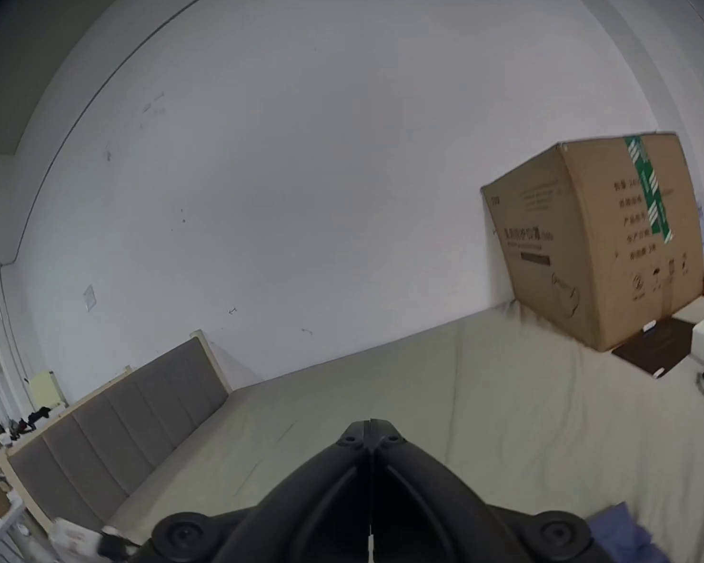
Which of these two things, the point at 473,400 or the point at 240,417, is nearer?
the point at 473,400

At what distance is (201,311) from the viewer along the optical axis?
1.301 m

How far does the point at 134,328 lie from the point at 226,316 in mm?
857

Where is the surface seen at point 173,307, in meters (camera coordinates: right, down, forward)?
(-1.027, 0.124, 1.334)

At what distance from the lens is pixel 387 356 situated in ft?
3.247

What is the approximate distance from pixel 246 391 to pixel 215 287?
1.786 feet

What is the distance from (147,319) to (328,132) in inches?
58.83

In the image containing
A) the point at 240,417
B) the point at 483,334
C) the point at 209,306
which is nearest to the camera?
the point at 483,334

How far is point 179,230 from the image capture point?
126.0 cm

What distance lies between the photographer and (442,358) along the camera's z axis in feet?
2.569

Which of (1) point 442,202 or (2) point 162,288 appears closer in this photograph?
(1) point 442,202

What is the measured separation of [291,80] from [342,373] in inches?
53.17

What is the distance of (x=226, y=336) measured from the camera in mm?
1295

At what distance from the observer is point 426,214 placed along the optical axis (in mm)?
1060

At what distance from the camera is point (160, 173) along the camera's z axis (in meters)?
1.238

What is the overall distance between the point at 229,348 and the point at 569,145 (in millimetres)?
1555

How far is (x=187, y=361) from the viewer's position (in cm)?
112.5

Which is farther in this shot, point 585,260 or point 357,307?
point 357,307

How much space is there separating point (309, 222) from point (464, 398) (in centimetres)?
91.1

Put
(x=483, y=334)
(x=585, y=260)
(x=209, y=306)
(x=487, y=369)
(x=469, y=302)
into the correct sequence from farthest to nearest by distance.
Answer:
(x=209, y=306)
(x=469, y=302)
(x=483, y=334)
(x=487, y=369)
(x=585, y=260)

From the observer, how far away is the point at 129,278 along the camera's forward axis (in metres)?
1.373

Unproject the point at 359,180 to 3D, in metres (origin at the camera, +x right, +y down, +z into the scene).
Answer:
(0.029, -0.422, 1.086)

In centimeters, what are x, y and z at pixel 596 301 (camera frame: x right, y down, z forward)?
(55.1, 2.8, 44.3)
